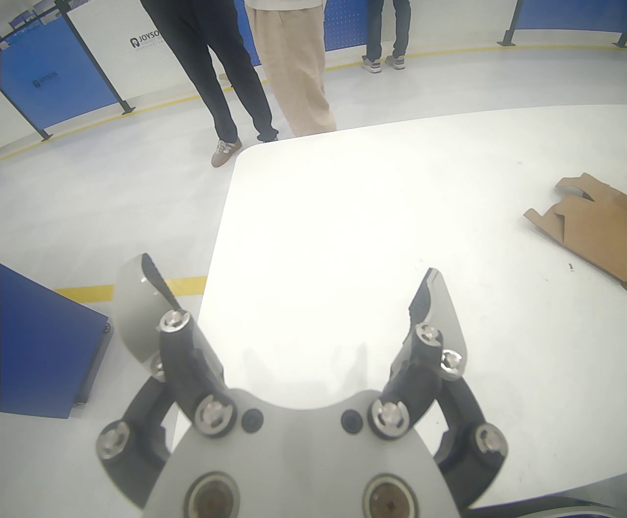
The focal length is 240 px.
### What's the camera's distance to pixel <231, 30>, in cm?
113.2 centimetres

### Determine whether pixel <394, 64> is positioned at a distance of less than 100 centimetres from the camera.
no

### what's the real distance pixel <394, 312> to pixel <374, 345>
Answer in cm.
4.6 centimetres

